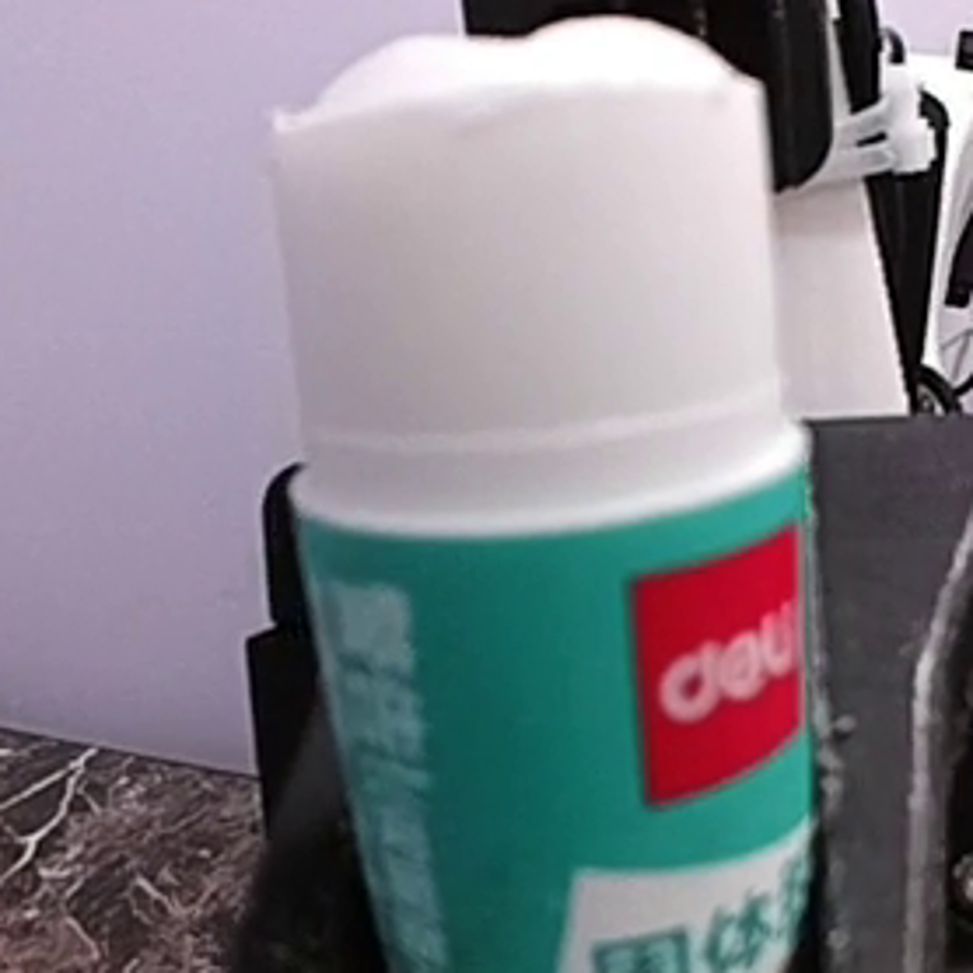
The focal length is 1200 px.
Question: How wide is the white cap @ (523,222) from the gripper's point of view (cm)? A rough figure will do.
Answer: 2 cm wide.

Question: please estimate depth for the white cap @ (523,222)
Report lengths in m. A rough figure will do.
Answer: About 0.05 m from the camera.

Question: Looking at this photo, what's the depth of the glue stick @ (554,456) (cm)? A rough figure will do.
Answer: It's about 5 cm away.

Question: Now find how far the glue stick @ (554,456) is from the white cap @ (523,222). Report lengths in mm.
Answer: Best guess: 9 mm.

